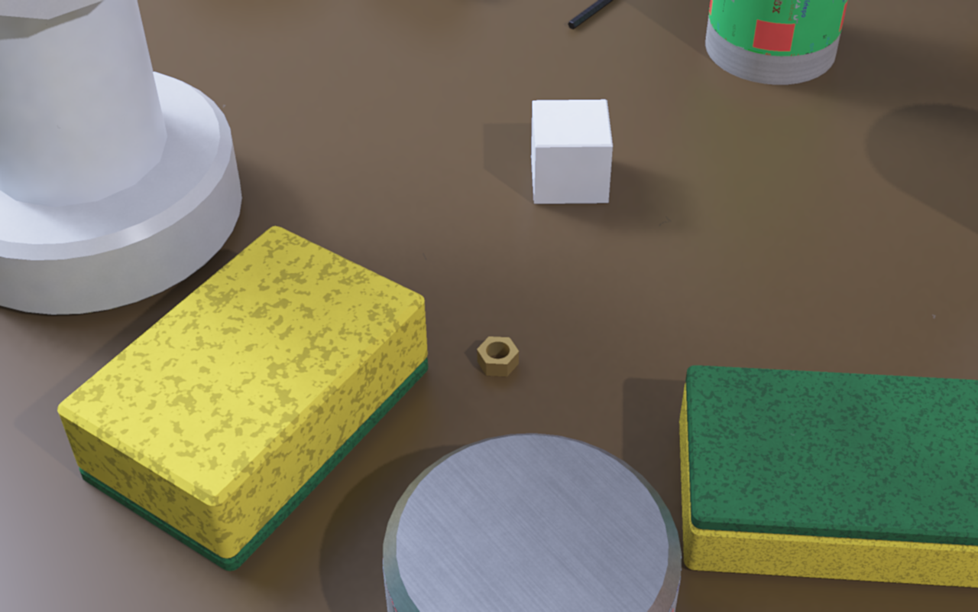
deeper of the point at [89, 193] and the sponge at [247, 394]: The point at [89, 193]
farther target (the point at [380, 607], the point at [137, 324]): The point at [137, 324]
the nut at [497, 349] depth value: 46.8 centimeters
